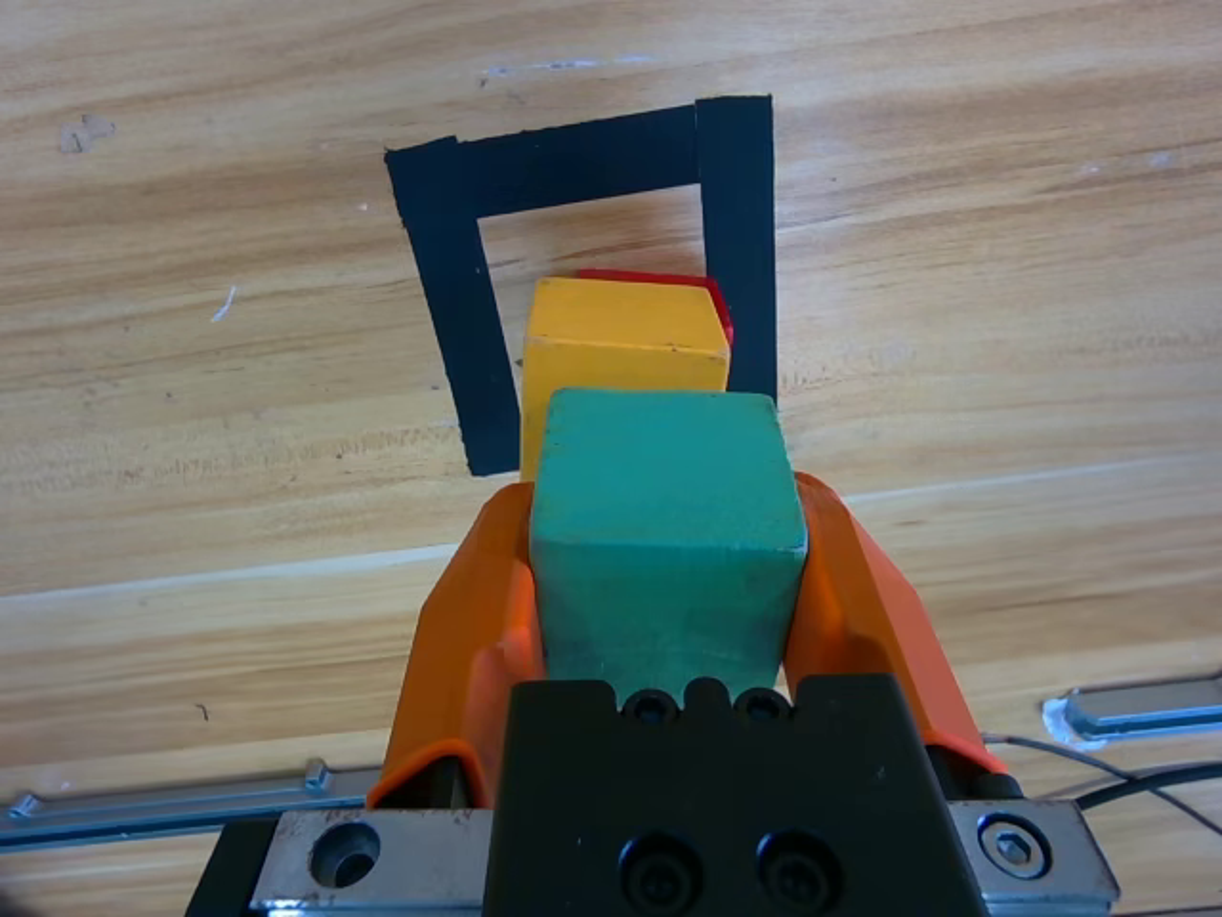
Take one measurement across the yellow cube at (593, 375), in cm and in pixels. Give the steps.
Real size ≈ 4.0 cm
Edge pixels: (521, 374), (726, 378)
Size in pixels = √((726 - 521)² + (378 - 374)²) = 205 px
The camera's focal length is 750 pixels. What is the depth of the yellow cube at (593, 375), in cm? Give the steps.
Depth = focal length · real size / size in pixels = 750 · 4.0 / 205 = 14.6 cm
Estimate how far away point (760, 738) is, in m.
0.074
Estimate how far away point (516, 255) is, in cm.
21.4
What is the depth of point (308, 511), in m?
0.259
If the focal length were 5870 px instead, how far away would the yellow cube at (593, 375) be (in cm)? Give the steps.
Depth = focal length · real size / size in pixels = 5870 · 4.0 / 205 = 114.5 cm
